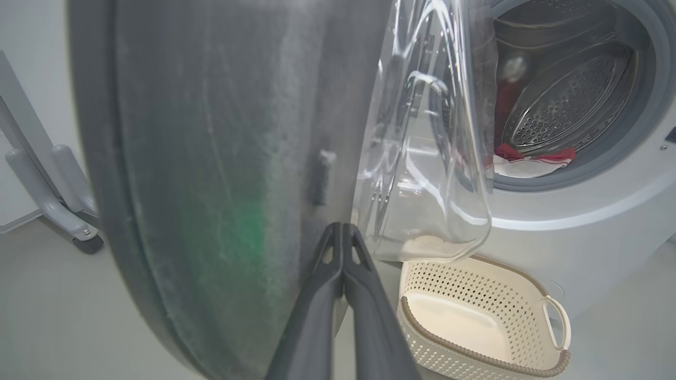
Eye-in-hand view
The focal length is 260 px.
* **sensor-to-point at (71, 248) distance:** 485 mm
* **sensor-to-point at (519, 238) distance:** 422 mm
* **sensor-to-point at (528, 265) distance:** 435 mm
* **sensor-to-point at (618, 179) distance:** 326 mm
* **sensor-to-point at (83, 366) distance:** 352 mm
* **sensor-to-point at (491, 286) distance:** 474 mm
